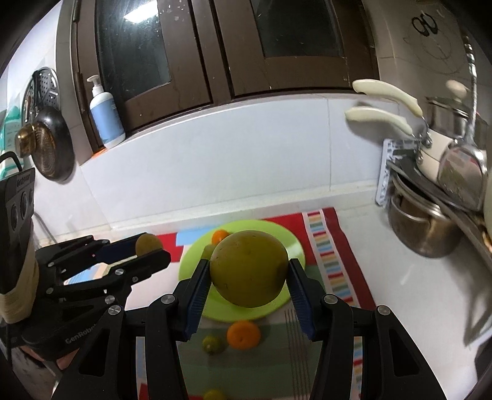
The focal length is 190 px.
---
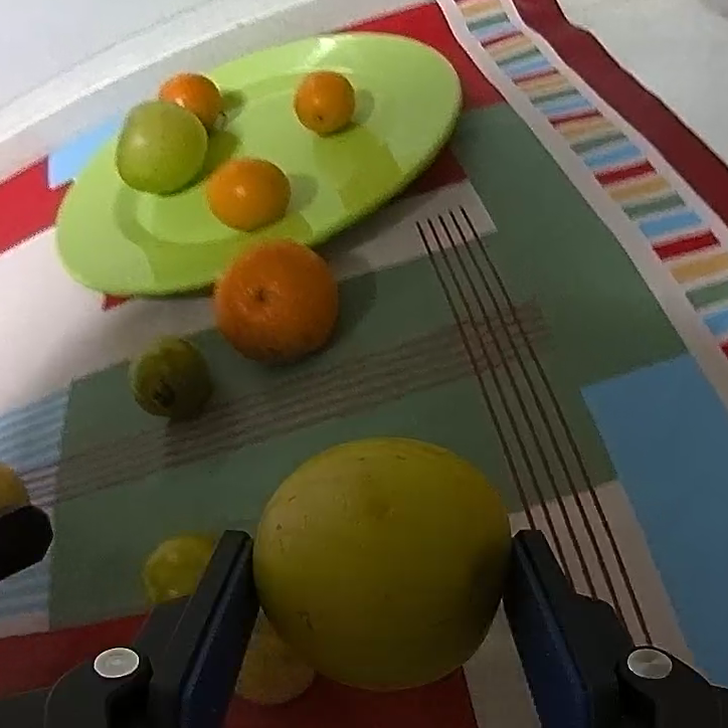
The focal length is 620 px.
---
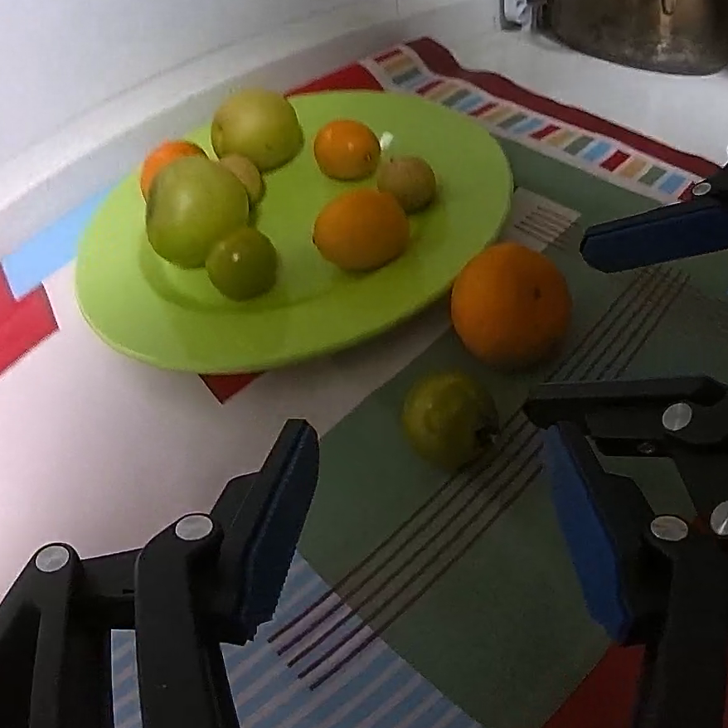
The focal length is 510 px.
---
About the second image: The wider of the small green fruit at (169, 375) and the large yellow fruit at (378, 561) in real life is the large yellow fruit.
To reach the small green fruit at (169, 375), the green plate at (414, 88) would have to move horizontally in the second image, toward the left.
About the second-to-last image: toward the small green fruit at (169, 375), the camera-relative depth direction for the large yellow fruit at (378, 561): farther
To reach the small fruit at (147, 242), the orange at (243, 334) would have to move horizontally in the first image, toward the left.
